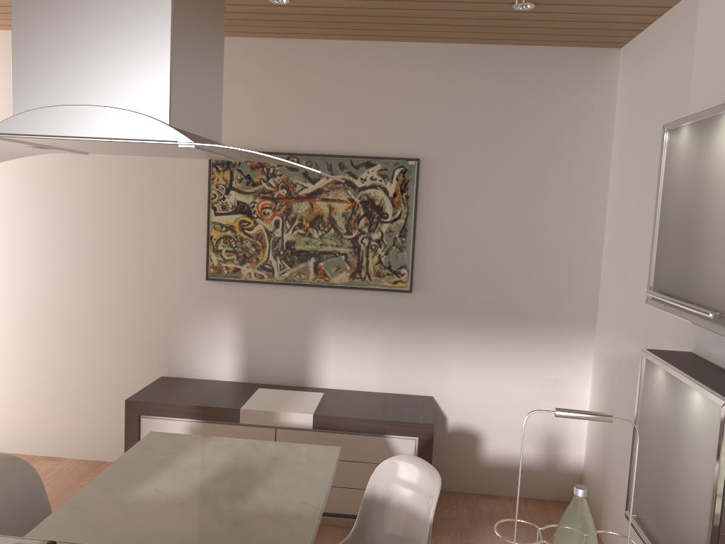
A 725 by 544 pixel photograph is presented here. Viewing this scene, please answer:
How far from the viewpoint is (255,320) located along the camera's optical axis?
3.91 m

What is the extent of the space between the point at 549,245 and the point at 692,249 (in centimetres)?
192

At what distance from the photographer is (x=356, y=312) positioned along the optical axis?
3.85 meters

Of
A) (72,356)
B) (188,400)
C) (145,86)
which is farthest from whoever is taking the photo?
(72,356)

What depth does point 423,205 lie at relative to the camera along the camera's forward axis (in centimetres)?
375

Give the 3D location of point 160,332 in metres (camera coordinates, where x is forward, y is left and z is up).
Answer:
(3.97, 1.28, -0.38)

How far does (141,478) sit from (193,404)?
128 centimetres

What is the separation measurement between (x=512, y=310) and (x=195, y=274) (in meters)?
1.96

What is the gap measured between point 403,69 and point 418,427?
2043 mm

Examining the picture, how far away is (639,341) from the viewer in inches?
119

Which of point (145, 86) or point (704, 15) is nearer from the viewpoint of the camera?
point (145, 86)

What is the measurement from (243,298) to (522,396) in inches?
71.3

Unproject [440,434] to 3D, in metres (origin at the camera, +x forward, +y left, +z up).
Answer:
(3.88, -0.48, -1.00)

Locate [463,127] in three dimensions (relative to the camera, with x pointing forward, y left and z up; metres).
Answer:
(3.69, -0.59, 0.85)

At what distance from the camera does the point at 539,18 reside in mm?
3101

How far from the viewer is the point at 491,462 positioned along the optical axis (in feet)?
12.7

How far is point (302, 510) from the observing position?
2000mm

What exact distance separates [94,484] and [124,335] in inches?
79.2

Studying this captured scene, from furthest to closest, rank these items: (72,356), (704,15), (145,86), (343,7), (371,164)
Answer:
1. (72,356)
2. (371,164)
3. (343,7)
4. (704,15)
5. (145,86)

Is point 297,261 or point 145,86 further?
point 297,261

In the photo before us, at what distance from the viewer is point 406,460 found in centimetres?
226

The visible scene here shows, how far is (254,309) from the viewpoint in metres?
3.90

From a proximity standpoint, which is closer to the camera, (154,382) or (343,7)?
(343,7)
